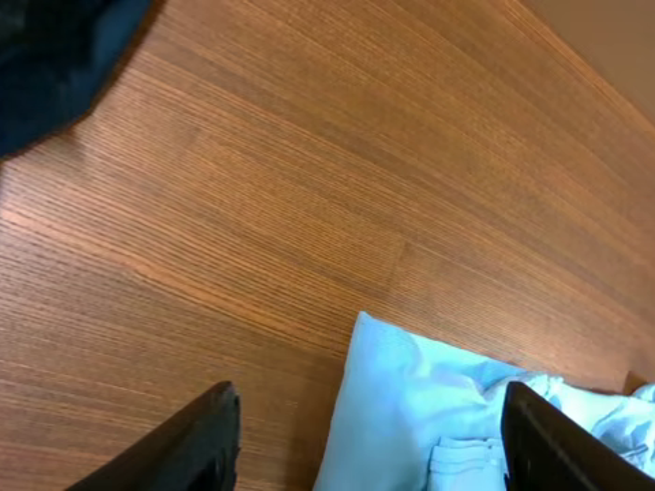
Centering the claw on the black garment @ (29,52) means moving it 6.7 inches left and 2.5 inches up.
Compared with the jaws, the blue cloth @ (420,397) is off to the right.
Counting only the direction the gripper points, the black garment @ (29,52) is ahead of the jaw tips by 6.5 inches.
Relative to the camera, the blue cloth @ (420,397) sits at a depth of 11.5 inches.
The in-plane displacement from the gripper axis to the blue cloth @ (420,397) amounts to 1.2 inches right and 5.7 inches down.
